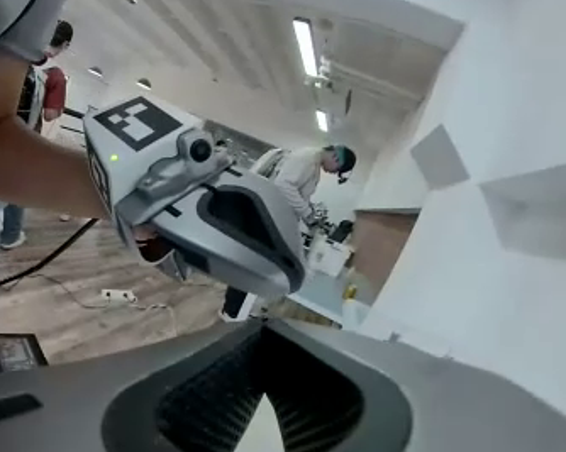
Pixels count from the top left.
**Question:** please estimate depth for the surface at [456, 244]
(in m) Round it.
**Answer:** 0.75

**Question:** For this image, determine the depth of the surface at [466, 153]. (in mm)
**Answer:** 731

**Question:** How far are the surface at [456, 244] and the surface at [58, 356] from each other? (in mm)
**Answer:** 1786

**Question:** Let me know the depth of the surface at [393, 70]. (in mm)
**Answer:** 2744

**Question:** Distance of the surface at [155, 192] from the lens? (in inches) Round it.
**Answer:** 6

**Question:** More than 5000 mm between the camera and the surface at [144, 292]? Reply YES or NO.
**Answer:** NO

